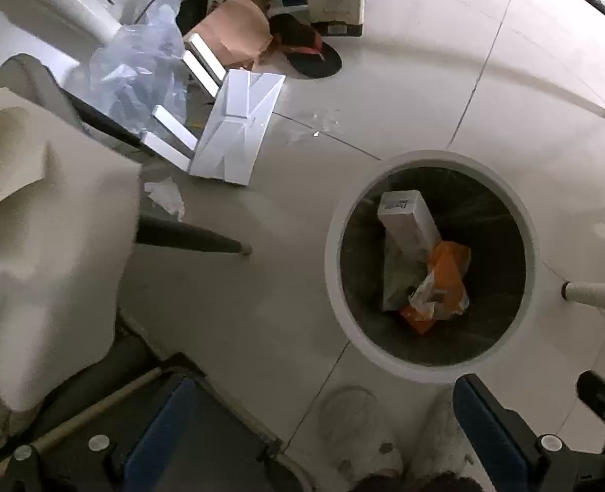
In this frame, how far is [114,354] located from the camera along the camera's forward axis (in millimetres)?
460

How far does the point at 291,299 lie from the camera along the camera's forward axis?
58.2 centimetres

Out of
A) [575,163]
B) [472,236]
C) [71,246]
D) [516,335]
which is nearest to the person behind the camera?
[71,246]

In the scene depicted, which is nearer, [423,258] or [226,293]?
[423,258]

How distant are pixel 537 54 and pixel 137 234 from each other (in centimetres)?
99.4

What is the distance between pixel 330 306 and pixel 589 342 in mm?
642

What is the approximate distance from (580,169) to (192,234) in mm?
837

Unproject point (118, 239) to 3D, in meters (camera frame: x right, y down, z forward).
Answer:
(-0.124, -0.008, 0.186)

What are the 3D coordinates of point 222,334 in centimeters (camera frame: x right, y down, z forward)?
(-16.1, 17.3, 59.4)

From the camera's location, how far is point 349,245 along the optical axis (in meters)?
0.345

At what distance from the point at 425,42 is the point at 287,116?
39.0cm

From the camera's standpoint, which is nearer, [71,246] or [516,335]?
[71,246]

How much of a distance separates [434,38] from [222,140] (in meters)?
0.561

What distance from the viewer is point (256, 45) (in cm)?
59.6

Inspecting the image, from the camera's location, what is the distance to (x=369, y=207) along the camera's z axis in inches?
14.08

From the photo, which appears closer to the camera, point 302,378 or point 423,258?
point 423,258

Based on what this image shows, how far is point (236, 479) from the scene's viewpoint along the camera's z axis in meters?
0.427

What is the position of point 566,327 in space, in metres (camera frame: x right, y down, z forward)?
(0.589, 0.161, 0.500)

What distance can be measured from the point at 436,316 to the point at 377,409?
258mm

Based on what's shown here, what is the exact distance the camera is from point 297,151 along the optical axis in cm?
60.7

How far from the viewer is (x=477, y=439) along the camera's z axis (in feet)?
0.236

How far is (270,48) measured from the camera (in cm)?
63.6

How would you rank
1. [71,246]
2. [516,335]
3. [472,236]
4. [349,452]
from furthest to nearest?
[349,452]
[472,236]
[516,335]
[71,246]
